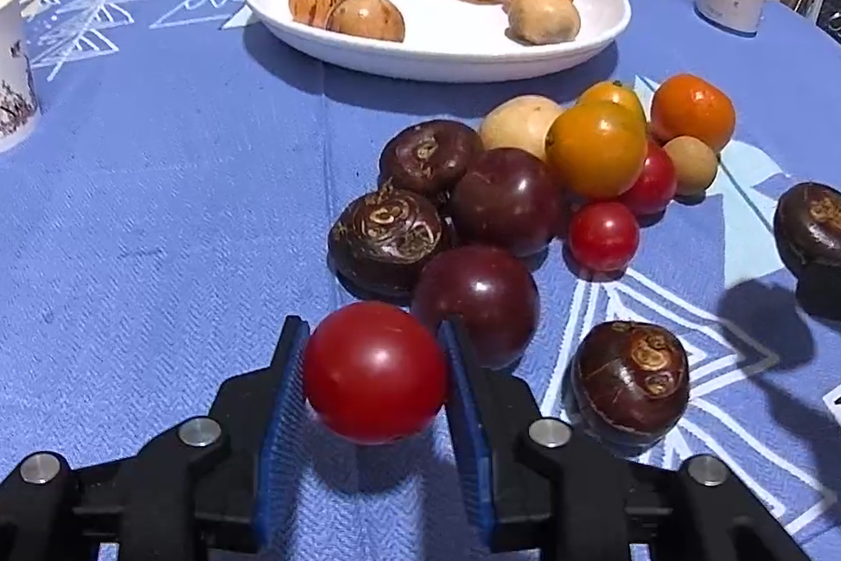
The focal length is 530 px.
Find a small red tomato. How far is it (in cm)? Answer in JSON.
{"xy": [377, 372], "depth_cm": 10.0}
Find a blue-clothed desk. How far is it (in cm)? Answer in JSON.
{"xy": [35, 239], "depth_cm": 20.1}
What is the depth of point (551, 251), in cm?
19.6
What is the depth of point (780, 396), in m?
0.138
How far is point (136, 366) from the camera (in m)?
0.159
